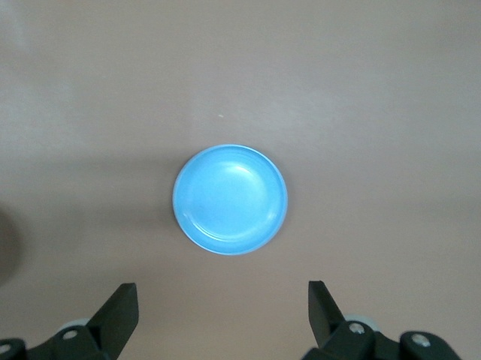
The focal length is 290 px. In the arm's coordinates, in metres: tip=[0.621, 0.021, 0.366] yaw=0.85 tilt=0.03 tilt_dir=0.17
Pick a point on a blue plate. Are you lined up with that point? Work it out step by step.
Blue plate: pixel (229, 199)
Spot straight below the gripper: (229, 187)
Gap right in the image ≈ -0.001 m
Gap up in the image ≈ -0.021 m
Image right, in the arm's axes = (cos(yaw), sin(yaw)) = (cos(0.85), sin(0.85)) = (0.660, 0.751)
Image up, in the arm's axes = (-sin(yaw), cos(yaw)) = (-0.751, 0.660)
Move = gap right × image right + gap up × image up = -0.001 × (0.660, 0.751) + (-0.021) × (-0.751, 0.660) = (0.015, -0.015) m
New position = tip + move = (0.621, 0.021) + (0.015, -0.015) = (0.636, 0.006) m
Length of the move = √(0.015² + (-0.015)²) = 0.021 m
Lined up (within 0.02 m)? 0.021 ≥ 0.02, so no
